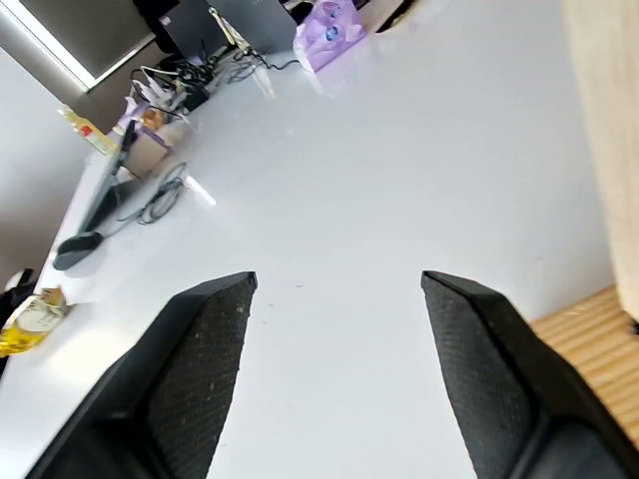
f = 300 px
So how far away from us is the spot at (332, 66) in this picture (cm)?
60cm
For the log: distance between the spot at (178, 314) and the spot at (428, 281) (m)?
0.07m
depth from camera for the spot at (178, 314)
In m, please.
0.07m
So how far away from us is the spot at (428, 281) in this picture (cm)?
10cm
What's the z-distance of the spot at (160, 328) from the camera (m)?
0.06m
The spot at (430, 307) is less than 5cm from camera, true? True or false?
false
